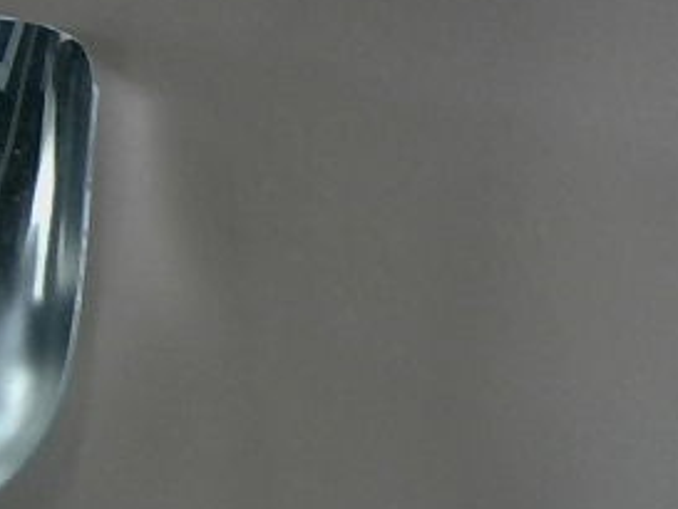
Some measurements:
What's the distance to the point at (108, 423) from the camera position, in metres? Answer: 0.378 m
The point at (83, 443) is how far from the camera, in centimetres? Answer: 38.0 cm
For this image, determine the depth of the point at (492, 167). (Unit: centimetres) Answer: 34.7 cm
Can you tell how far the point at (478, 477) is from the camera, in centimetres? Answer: 36.0 cm
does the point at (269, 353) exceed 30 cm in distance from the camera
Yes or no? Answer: yes
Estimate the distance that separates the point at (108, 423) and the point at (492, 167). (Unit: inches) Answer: 5.7 in
